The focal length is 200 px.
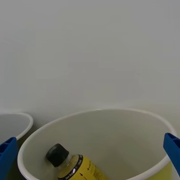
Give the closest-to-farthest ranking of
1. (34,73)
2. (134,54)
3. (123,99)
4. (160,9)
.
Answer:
(160,9), (134,54), (123,99), (34,73)

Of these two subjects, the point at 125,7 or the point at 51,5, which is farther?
the point at 51,5

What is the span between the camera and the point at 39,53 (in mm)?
371

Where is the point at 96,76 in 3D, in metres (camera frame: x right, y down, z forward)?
(0.011, -0.025, 0.352)

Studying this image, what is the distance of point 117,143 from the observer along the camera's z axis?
357mm

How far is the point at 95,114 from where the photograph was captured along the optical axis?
1.184 ft

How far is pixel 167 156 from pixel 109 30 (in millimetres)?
212

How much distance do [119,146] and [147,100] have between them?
97mm

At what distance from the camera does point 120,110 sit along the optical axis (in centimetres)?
34.9

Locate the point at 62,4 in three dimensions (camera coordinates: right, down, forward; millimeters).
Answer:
(-47, -148, 333)

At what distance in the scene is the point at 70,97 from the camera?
379 mm

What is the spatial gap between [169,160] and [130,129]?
0.14m

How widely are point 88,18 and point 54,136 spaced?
207mm

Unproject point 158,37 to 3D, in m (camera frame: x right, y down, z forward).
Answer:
(0.108, -0.083, 0.306)

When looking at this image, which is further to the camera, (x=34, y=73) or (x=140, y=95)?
(x=34, y=73)

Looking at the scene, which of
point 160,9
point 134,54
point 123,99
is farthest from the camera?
point 123,99

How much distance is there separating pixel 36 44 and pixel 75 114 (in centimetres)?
15.1

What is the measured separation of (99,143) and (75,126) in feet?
0.18

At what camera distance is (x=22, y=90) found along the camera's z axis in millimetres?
404

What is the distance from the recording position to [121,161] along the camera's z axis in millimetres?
361

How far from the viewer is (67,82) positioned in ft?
1.22

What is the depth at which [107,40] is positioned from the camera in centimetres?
32.9
